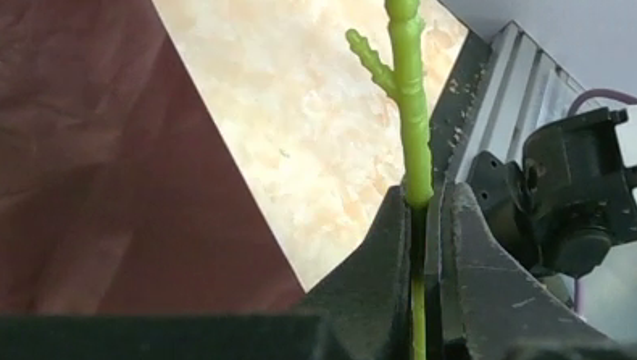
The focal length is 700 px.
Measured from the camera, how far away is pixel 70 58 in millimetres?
398

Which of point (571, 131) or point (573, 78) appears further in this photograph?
point (573, 78)

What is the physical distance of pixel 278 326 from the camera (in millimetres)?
36

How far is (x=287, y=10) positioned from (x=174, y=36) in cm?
10.7

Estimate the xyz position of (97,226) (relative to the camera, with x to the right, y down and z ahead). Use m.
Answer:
(-0.108, 0.022, 0.373)

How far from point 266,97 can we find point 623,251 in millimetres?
380

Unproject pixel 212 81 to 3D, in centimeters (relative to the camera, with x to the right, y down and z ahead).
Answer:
(-6.8, -6.5, 46.7)

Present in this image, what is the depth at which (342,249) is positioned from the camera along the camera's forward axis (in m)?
0.463

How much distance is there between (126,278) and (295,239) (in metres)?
0.113

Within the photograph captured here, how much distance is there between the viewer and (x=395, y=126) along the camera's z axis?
1.797 ft

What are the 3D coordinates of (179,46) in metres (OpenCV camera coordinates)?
(-0.088, -0.088, 0.465)

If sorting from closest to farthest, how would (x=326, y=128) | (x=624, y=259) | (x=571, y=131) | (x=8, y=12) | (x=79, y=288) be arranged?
(x=79, y=288), (x=8, y=12), (x=571, y=131), (x=326, y=128), (x=624, y=259)

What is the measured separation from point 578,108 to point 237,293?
47.7 centimetres

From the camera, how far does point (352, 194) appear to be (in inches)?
19.29

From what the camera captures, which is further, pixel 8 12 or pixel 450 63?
pixel 450 63

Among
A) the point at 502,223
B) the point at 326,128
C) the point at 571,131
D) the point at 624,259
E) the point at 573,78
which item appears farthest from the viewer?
the point at 573,78

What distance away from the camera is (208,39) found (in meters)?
0.481

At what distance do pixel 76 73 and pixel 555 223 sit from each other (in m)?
0.290

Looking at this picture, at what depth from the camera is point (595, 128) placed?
1.380ft

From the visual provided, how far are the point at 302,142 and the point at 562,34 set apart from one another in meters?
0.379

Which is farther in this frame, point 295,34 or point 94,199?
point 295,34

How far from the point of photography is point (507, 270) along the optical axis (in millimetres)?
95

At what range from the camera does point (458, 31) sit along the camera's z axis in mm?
666
